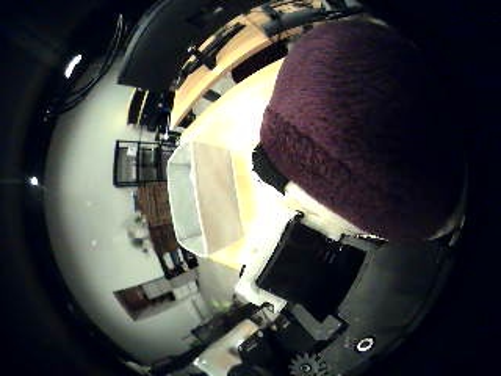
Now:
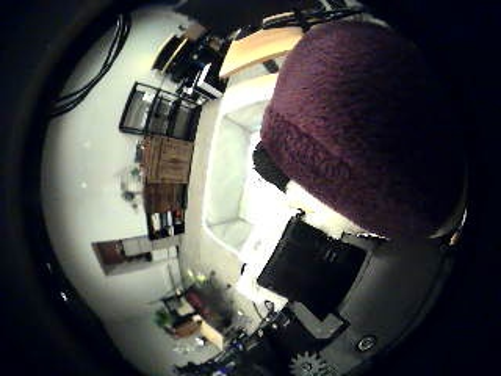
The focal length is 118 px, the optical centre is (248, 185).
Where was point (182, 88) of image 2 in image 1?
[159, 135]
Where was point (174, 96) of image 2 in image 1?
[154, 144]
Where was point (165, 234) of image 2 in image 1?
[180, 270]
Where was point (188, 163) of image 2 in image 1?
hidden
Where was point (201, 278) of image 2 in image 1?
[226, 304]
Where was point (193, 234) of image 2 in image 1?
[206, 264]
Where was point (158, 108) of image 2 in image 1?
[144, 159]
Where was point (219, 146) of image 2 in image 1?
[173, 184]
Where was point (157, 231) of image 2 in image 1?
[171, 269]
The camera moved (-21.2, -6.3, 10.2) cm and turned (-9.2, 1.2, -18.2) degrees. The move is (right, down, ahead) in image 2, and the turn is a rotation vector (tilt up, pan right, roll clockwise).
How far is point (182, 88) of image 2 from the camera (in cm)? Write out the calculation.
Same point in image 1: (159, 135)
Lens distortion: too large to triangulate
Depth by eye ≈ 156.6 cm
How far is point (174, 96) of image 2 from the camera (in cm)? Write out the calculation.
Same point in image 1: (154, 144)
Lens distortion: too large to triangulate
Depth by eye ≈ 163.3 cm
